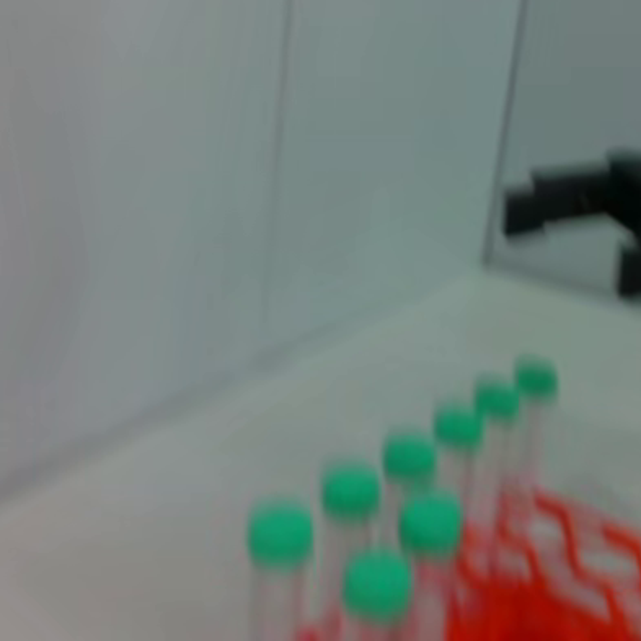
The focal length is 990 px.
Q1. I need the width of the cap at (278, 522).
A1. 0.019 m

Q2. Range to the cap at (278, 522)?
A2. 0.309 m

